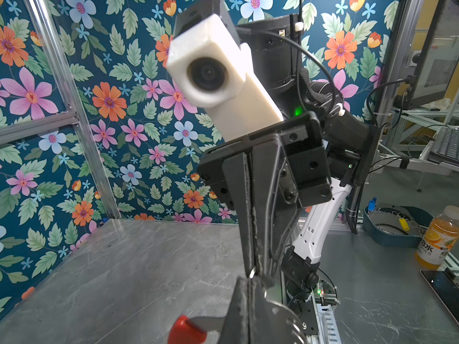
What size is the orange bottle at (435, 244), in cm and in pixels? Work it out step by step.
Physical size: about 20.0 cm
Edges: (423, 265), (458, 207)
Size in the image = sqrt((458 - 423)^2 + (265 - 207)^2) = 68 px
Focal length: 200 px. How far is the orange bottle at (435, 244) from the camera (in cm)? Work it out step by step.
Depth = focal length * physical size / size in the image = 200 * 20.0 / 68 = 58.8 cm
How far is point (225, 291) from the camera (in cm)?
56.5
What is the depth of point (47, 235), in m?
0.623
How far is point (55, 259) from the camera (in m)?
0.648
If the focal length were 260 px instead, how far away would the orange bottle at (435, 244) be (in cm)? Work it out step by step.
Depth = focal length * physical size / size in the image = 260 * 20.0 / 68 = 76.5 cm
